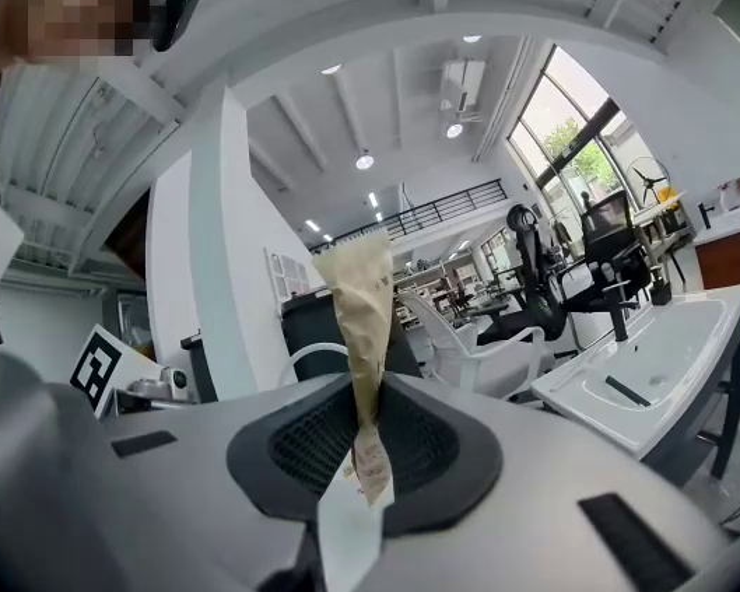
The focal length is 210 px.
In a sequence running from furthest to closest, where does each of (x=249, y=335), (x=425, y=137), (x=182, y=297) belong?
(x=425, y=137) > (x=182, y=297) > (x=249, y=335)

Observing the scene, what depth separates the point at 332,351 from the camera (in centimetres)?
89.2

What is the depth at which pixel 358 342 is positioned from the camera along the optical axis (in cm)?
9.9

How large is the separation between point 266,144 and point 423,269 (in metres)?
5.18

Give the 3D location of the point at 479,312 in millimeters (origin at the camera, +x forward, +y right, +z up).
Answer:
(1175, 644, -109)

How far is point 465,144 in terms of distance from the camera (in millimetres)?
5171

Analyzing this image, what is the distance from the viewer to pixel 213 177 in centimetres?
67.3

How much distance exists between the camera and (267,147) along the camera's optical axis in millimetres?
4107

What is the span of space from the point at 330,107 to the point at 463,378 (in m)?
5.53

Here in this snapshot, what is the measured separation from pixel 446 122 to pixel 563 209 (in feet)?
12.05

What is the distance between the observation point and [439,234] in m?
5.36

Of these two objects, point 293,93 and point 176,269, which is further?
point 293,93

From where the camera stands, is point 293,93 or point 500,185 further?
point 500,185

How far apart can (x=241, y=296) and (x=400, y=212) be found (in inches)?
239.77

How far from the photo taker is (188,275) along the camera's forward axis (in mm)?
1260

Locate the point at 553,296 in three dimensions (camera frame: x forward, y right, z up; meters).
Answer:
(1.023, 1.082, -0.025)

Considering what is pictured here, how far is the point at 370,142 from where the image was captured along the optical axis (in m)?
4.77
